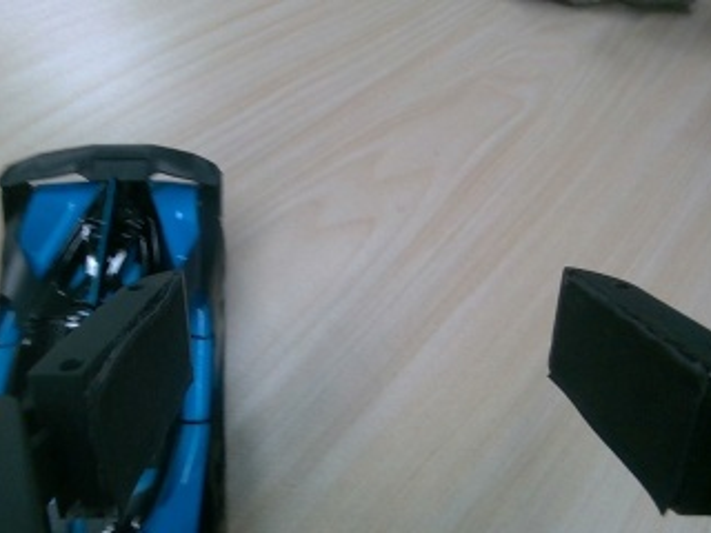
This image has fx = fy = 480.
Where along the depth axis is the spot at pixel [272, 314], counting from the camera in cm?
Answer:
roughly 17.2 centimeters
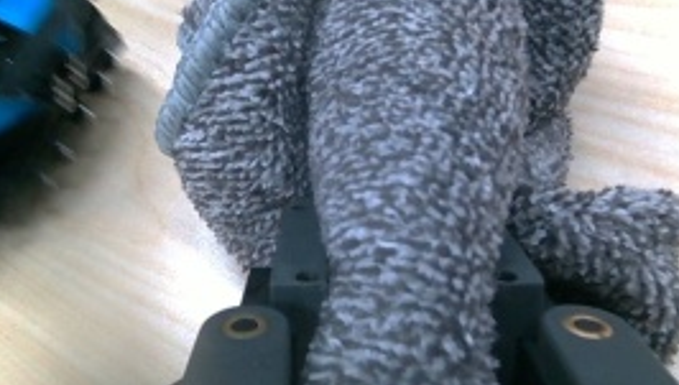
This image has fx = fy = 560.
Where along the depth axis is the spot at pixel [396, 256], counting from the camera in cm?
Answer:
roughly 6.8 centimeters
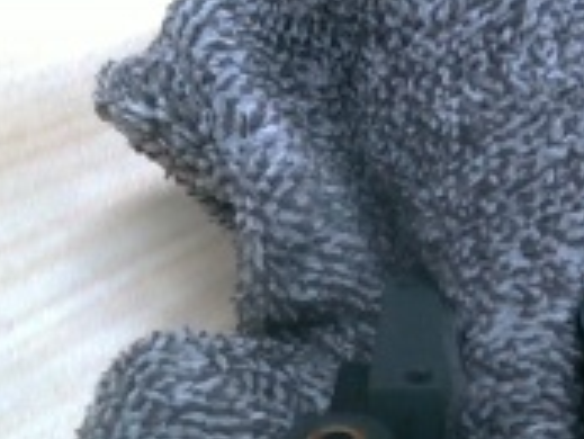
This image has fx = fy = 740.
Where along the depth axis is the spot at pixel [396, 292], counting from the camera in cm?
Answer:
roughly 8.0 centimeters
